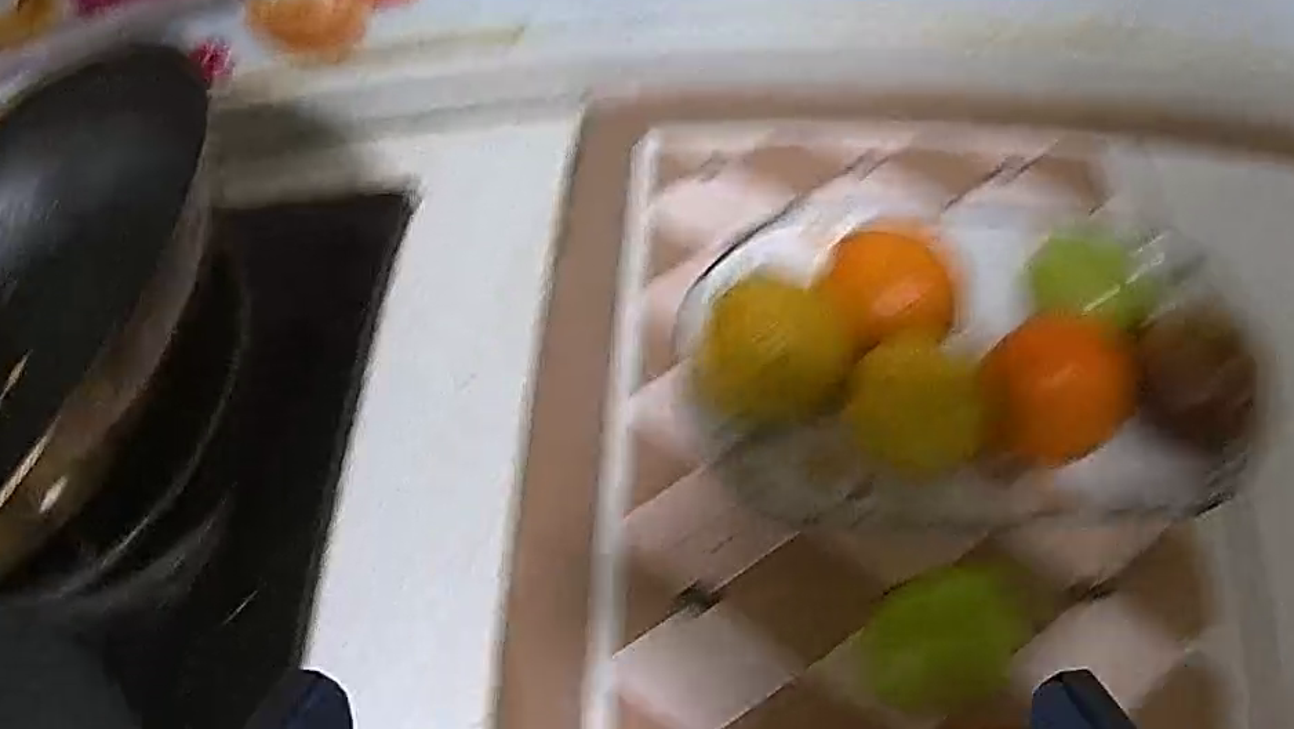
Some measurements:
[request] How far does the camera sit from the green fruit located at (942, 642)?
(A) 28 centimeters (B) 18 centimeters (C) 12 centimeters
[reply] A
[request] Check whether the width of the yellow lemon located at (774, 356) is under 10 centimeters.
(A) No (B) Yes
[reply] B
